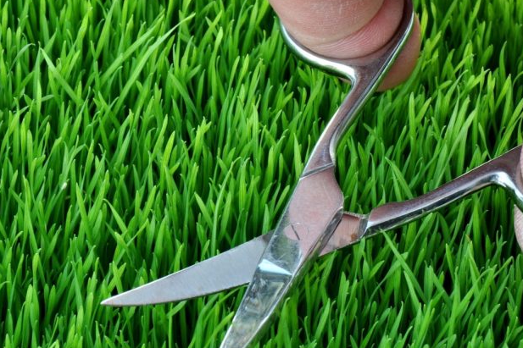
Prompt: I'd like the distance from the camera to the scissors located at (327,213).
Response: Around 25 cm

